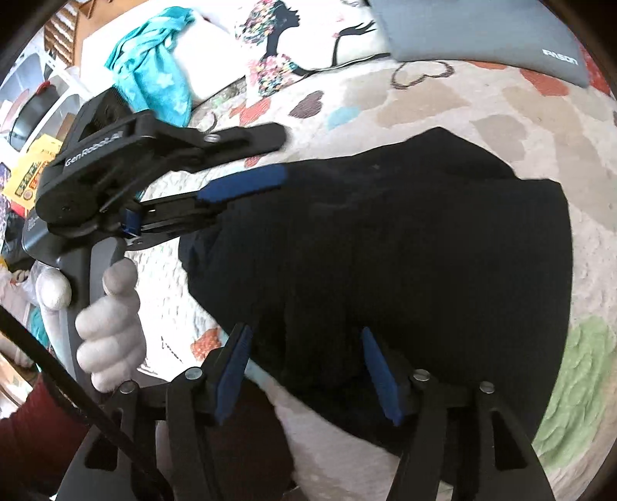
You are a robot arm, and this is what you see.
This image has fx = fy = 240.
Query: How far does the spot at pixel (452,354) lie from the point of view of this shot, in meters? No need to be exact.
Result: 0.11 meters.
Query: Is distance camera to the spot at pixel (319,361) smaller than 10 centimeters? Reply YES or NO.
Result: NO
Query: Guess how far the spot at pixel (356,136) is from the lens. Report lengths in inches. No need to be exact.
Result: About 10 inches from the camera.
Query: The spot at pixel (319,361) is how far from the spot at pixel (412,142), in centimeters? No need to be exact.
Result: It's about 18 centimeters.
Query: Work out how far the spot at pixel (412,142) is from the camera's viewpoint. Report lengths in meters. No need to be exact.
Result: It's about 0.16 meters away.
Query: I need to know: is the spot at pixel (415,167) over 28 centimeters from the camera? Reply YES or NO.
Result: NO
